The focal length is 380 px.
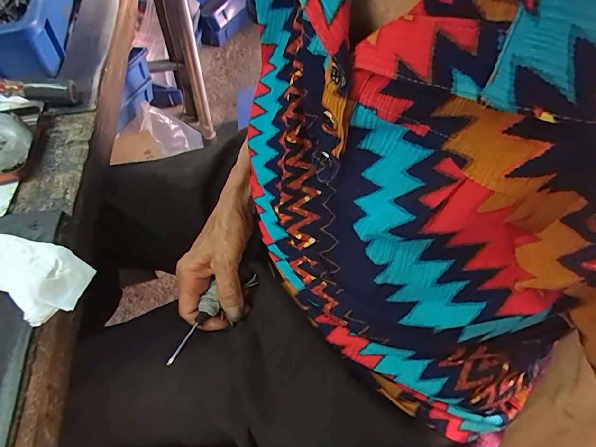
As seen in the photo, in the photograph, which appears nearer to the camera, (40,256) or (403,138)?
(403,138)

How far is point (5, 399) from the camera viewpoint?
8.32 inches

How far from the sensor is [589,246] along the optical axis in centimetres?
17.2

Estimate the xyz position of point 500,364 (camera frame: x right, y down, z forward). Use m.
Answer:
(0.143, 0.101, 0.294)

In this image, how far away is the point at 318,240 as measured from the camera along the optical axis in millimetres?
277

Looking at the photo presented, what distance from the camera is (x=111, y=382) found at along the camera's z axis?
0.930 feet

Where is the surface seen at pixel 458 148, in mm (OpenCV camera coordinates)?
(70, -33, 180)

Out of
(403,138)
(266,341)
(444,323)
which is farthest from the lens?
(266,341)

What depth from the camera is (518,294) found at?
227 millimetres

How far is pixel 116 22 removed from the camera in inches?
19.63

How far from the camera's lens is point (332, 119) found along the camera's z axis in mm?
225

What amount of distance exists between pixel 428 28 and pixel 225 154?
306mm

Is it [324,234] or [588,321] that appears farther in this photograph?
[324,234]

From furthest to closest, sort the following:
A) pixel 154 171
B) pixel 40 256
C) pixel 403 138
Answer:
pixel 154 171 → pixel 40 256 → pixel 403 138

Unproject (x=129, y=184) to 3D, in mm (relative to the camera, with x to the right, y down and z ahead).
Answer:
(-188, -43, 403)

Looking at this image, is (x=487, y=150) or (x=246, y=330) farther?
(x=246, y=330)

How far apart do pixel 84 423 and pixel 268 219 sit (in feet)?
0.708

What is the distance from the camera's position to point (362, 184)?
9.34 inches

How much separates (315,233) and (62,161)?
0.846 ft

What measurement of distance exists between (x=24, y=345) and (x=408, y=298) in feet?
0.815

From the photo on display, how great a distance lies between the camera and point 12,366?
0.223 metres

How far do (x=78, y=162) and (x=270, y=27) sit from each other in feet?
0.716

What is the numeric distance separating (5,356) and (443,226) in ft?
0.897
